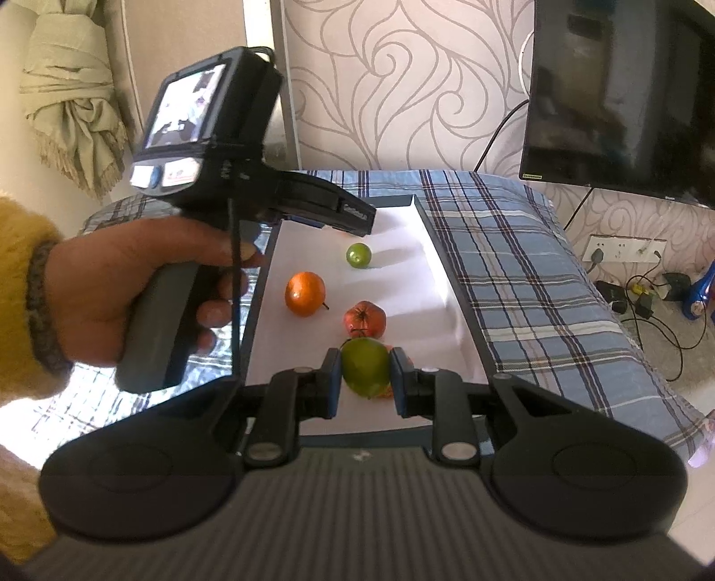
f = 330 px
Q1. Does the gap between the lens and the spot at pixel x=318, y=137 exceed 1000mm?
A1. No

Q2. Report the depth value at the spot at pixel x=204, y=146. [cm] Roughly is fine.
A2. From the viewpoint of this photo, the spot at pixel x=204, y=146 is 12cm away.

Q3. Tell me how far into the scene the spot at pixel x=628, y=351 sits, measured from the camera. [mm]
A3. In camera coordinates, the spot at pixel x=628, y=351 has a depth of 239mm.

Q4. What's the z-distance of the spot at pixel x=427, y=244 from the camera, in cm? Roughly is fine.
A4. The distance between the lens and the spot at pixel x=427, y=244 is 36cm.

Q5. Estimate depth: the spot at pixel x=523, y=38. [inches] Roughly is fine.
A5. Relative to the camera, the spot at pixel x=523, y=38 sits at a depth of 18in.

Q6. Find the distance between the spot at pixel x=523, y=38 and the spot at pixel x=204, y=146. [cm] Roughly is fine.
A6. The spot at pixel x=523, y=38 and the spot at pixel x=204, y=146 are 66cm apart.

